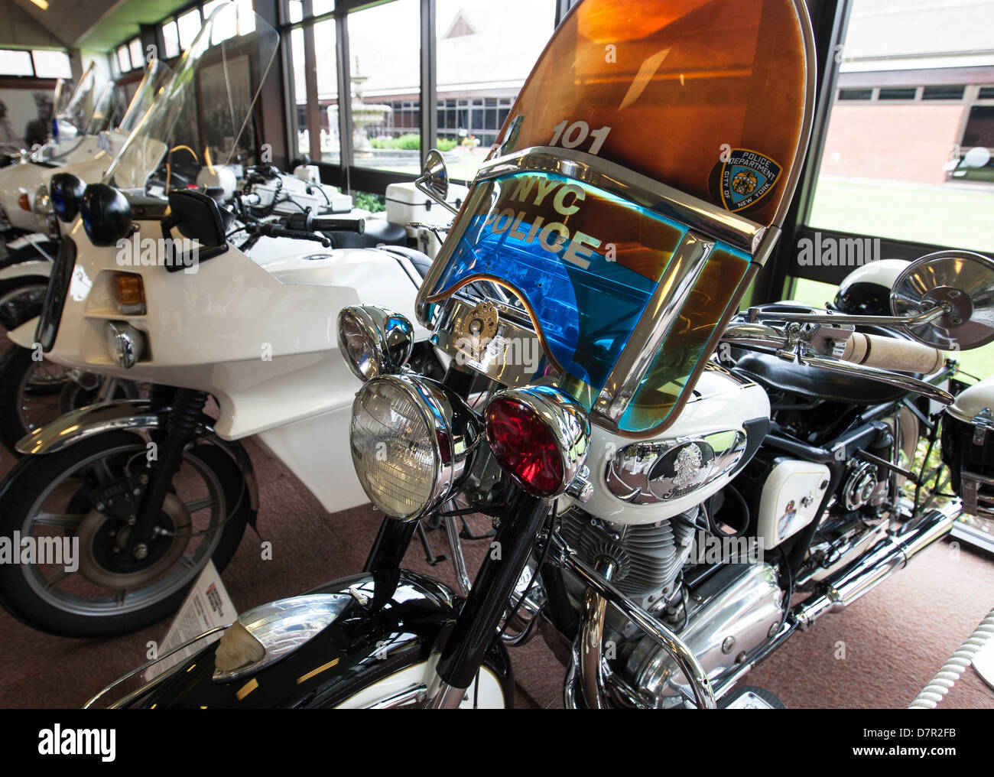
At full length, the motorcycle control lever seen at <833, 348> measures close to 266 mm.
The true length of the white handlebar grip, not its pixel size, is 120 mm.
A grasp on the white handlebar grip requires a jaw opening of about 37 mm.
